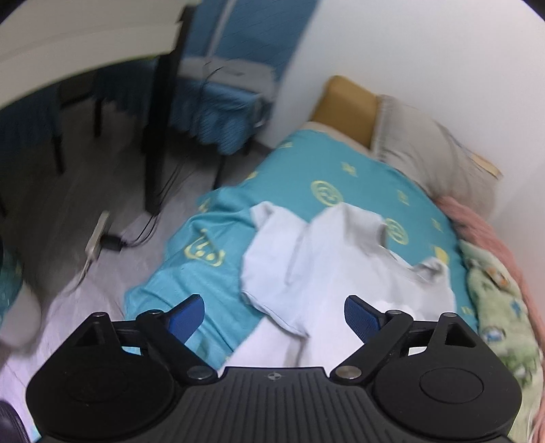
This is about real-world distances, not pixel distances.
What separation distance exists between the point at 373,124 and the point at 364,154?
150 mm

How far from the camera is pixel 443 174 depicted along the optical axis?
79.7 cm

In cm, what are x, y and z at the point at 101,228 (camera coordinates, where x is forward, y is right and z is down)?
(64.9, -53.4, -2.9)

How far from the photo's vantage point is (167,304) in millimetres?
290

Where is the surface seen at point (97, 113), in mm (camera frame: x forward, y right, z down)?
(860, -829, -580)

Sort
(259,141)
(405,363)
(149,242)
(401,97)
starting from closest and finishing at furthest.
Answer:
(405,363)
(149,242)
(401,97)
(259,141)

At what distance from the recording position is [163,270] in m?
0.327

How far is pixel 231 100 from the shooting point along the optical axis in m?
0.721

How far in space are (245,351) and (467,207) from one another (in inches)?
37.30

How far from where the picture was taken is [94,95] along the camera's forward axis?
76.8cm

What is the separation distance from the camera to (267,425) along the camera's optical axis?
1.68 inches

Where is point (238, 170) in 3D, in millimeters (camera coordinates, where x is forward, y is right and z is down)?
(1129, -167, -308)

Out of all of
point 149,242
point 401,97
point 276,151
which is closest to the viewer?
point 276,151

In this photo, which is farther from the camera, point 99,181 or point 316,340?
point 99,181

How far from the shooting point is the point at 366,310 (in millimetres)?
119

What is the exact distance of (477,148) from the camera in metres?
0.836

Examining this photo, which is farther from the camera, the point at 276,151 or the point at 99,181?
the point at 99,181

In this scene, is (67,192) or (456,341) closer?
(456,341)

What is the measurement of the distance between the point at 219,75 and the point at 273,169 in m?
0.479

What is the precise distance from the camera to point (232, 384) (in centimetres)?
5.6

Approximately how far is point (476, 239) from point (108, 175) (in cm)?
136.9

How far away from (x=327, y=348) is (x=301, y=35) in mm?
1150

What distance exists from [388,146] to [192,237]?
75.4 centimetres
